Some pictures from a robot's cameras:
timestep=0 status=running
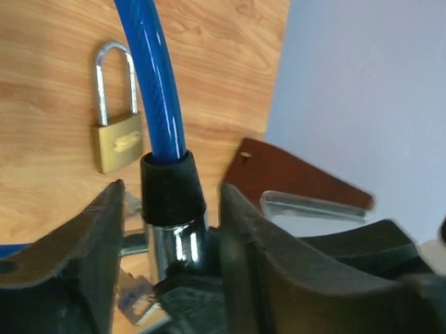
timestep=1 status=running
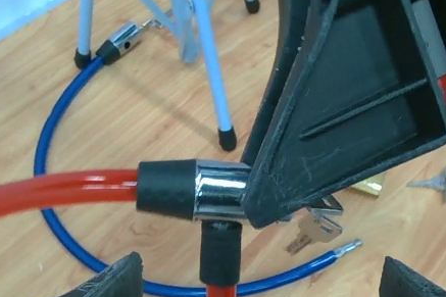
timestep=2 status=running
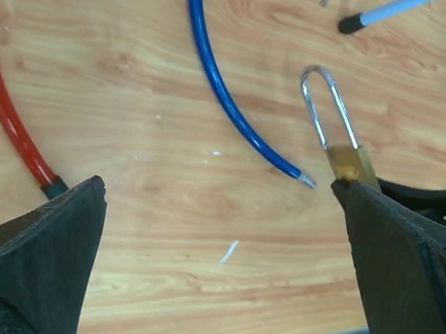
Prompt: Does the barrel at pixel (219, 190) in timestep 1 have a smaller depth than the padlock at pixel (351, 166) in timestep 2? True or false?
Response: True

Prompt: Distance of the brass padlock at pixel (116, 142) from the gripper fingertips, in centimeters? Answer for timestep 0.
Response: 22.1 cm

